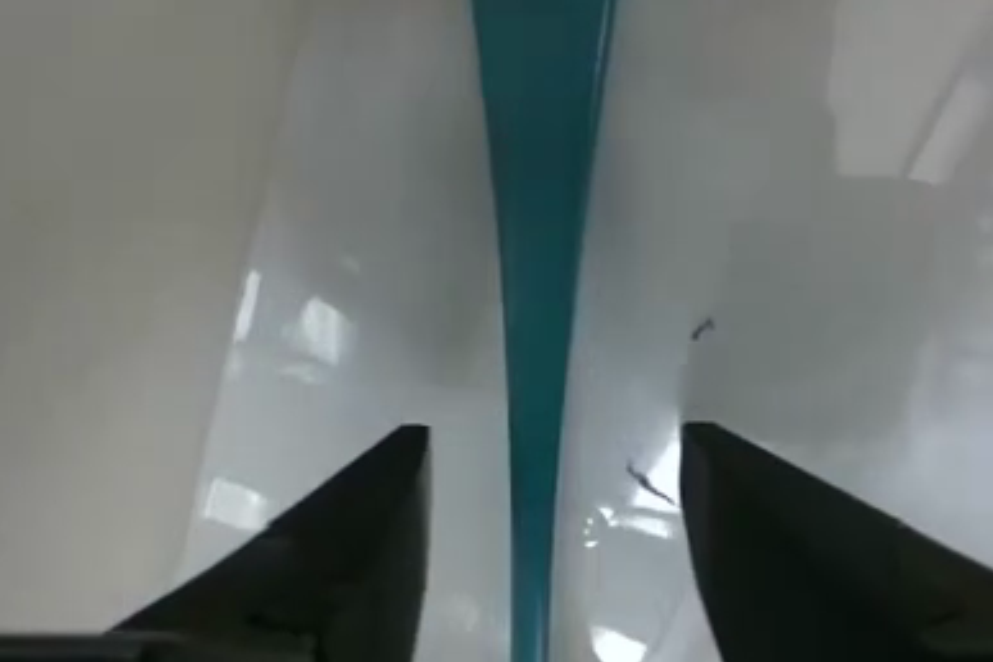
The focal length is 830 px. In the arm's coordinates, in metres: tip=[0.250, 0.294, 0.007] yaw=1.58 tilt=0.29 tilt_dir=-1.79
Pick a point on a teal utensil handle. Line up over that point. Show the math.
Teal utensil handle: at (542, 109)
Where the gripper would land: (571, 450)
Offset right in the picture ~ -0.006 m
Offset up in the picture ~ 0.045 m
Picture right, in the arm's axes = (cos(yaw), sin(yaw)) = (cos(1.58), sin(1.58)) = (-0.009, 1.000)
Picture up, in the arm's axes = (-sin(yaw), cos(yaw)) = (-1.000, -0.009)
Move = offset right * picture right + offset up * picture up = -0.006 * (-0.009, 1.000) + 0.045 * (-1.000, -0.009) = (-0.045, -0.006) m
Goal = tip + move = (0.250, 0.294) + (-0.045, -0.006) = (0.205, 0.288) m
Length of the move = sqrt((-0.045)**2 + (-0.006)**2) = 0.045 m
Lined up before the move (within 0.02 m)? 0.045 >= 0.02, so no
